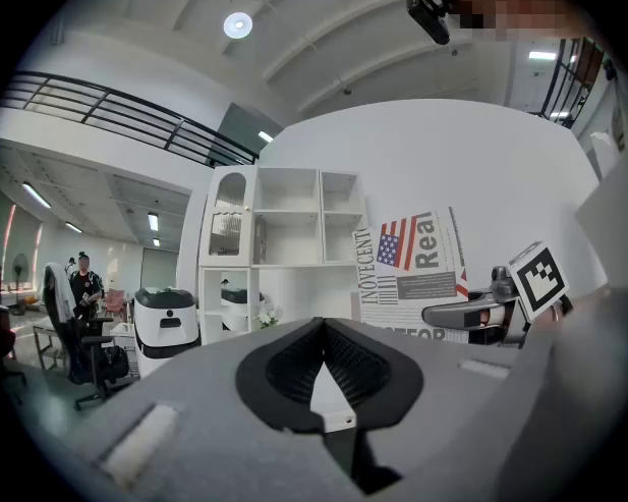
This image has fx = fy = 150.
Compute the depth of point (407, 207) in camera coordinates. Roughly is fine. Approx. 93 centimetres
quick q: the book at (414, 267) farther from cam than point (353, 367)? Yes
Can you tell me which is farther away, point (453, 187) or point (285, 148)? Point (285, 148)
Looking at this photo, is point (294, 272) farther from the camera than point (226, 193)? Yes
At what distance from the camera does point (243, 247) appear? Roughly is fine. Approx. 79 centimetres
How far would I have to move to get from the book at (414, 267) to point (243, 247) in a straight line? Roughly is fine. Approx. 79 centimetres
